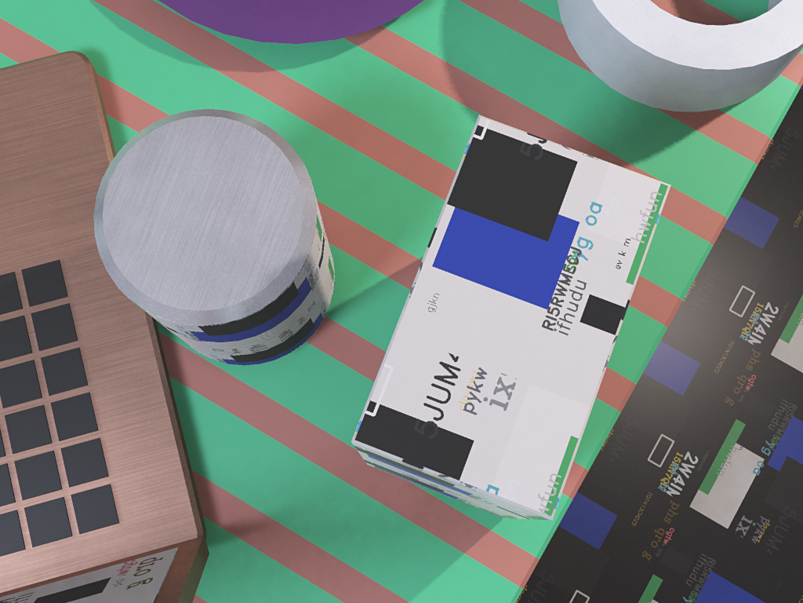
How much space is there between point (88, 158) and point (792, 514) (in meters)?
0.869

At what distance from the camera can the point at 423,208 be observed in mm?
486

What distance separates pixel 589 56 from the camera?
0.489 m

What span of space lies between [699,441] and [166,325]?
2.763ft

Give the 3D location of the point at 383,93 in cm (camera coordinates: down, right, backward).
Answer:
(-9.1, -0.8, -49.5)

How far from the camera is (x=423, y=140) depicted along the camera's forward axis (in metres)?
0.491

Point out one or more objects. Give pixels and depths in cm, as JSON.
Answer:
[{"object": "can", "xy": [217, 235], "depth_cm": 37.0}]

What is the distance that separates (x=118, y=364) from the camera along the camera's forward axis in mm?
461

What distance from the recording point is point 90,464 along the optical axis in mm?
453

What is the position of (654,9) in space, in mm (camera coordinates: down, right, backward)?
(-116, 101, -451)

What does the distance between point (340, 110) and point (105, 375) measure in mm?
151

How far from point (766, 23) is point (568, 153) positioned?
16.7cm

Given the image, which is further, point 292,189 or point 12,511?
point 12,511

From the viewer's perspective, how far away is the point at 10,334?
1.518 ft

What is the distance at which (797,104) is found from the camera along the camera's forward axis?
1.198 m

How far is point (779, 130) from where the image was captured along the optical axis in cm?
119.3

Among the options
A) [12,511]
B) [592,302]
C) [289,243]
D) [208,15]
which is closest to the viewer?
[592,302]

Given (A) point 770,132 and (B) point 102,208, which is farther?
(A) point 770,132
